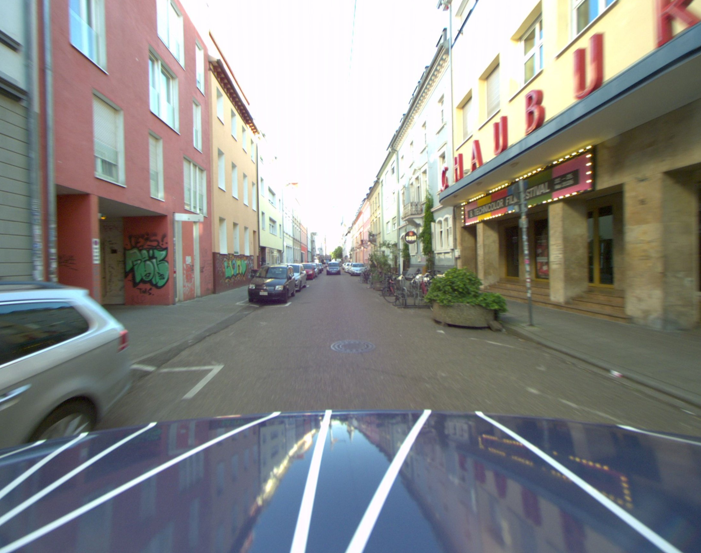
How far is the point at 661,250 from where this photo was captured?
19.1 ft

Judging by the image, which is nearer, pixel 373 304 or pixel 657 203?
pixel 657 203

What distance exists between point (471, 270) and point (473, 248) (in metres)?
1.05

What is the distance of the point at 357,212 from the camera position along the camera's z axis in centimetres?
7346

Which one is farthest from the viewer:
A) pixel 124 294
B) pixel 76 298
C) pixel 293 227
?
pixel 293 227

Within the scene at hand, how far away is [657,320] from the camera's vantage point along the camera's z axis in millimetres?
5942

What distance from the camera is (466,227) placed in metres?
13.5

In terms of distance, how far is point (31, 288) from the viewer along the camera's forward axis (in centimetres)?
495

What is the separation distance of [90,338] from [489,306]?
696 centimetres

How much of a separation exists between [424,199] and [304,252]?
4047 cm

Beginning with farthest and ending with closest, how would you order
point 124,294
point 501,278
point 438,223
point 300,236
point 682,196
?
point 300,236 > point 438,223 > point 501,278 > point 124,294 > point 682,196

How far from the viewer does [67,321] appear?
7.41 ft

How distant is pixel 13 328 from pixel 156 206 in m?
8.47

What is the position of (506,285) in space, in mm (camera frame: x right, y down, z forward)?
(7302, 373, 14510)

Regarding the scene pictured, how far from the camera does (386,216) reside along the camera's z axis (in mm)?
34040

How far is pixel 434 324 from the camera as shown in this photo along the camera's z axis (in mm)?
7443

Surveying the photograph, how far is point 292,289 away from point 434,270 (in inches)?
369

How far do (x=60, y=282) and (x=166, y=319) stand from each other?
2658mm

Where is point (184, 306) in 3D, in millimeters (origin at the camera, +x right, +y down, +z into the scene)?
(-6085, 1092, 10340)

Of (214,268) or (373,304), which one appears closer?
(373,304)

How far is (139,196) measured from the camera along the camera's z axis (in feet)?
26.7

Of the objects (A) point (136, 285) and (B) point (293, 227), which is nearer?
(A) point (136, 285)

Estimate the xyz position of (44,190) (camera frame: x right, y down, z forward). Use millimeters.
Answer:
(-5910, -1663, 5150)
